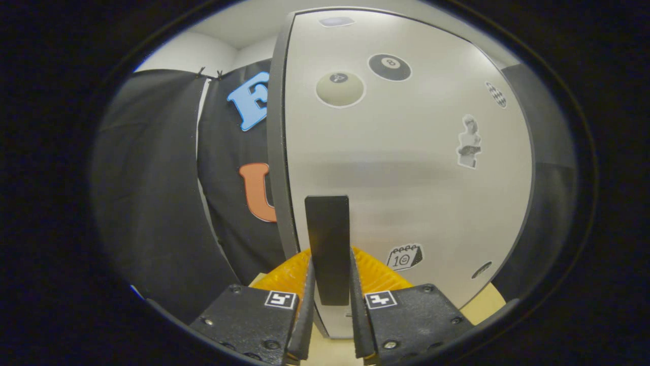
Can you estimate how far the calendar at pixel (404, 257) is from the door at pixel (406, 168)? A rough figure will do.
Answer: 4in
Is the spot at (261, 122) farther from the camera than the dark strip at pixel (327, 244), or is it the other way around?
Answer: the spot at (261, 122)
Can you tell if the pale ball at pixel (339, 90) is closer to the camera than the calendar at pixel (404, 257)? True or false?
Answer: true
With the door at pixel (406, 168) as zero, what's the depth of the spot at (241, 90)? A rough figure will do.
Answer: 22in
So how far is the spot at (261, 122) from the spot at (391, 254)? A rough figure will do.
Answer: 34in
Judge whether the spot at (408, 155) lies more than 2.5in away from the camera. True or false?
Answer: true
